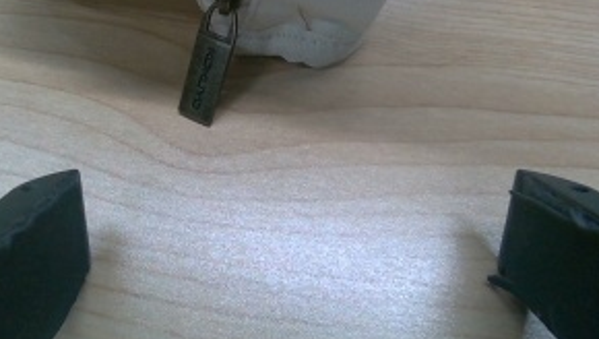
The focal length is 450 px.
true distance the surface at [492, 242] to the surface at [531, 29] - 0.068 meters.
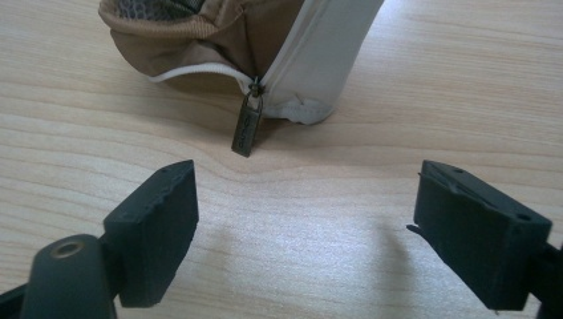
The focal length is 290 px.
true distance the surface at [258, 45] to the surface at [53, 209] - 0.113 meters.
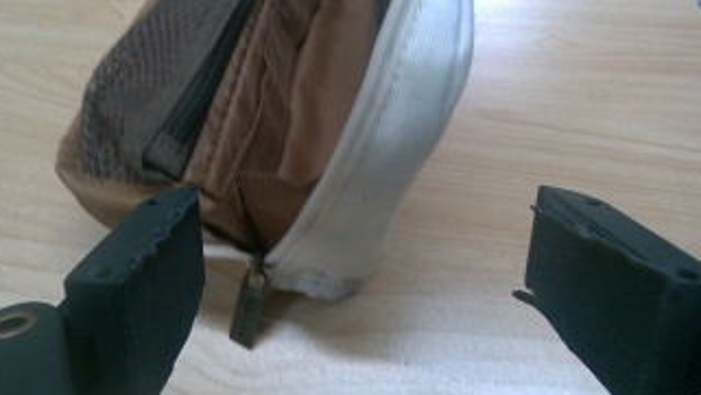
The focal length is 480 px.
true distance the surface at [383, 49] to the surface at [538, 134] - 0.138 meters.
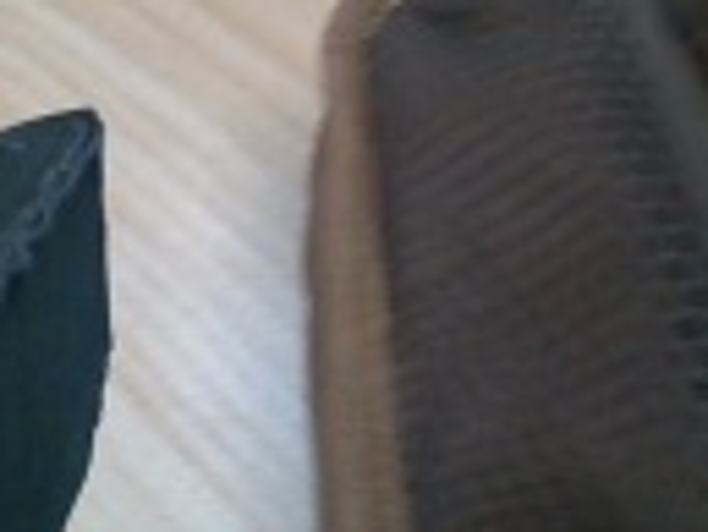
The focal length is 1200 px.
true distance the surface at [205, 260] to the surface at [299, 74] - 0.053 meters.
